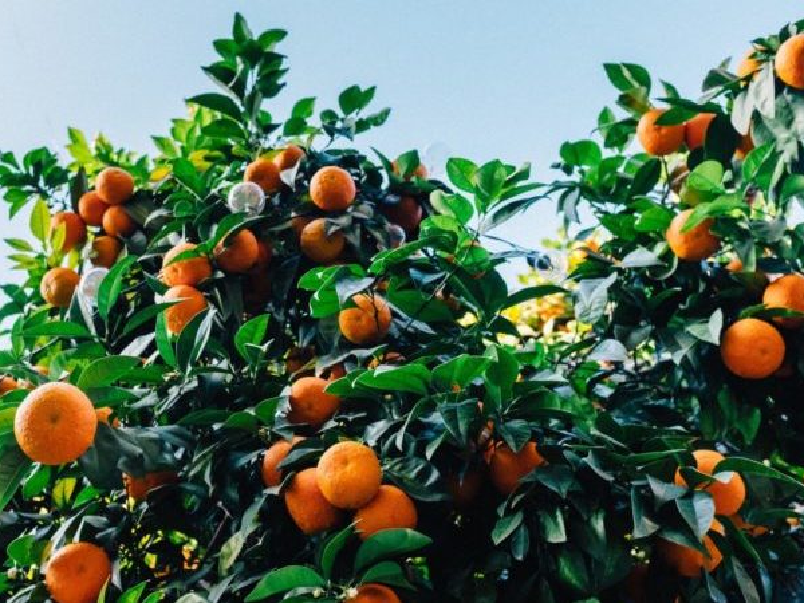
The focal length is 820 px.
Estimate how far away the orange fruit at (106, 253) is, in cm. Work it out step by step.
Edge pixels: (105, 234), (105, 267)
Actual size ≈ 9.4 cm
Size in the image = 267 − 234 = 33 px
Depth = focal length × actual size ÷ size in the image = 820 × 9.4 ÷ 33 = 233.6 cm
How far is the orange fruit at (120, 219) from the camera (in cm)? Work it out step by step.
Edge pixels: (101, 224), (134, 224)
Actual size ≈ 9.2 cm
Size in the image = 134 − 101 = 33 px
Depth = focal length × actual size ÷ size in the image = 820 × 9.2 ÷ 33 = 228.6 cm
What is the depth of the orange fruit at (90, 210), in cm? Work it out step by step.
Edge pixels: (92, 190), (92, 226)
Actual size ≈ 10.4 cm
Size in the image = 226 − 190 = 36 px
Depth = focal length × actual size ÷ size in the image = 820 × 10.4 ÷ 36 = 236.9 cm
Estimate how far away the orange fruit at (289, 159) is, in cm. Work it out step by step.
Edge pixels: (275, 157), (303, 157)
Actual size ≈ 7.6 cm
Size in the image = 303 − 275 = 28 px
Depth = focal length × actual size ÷ size in the image = 820 × 7.6 ÷ 28 = 222.6 cm
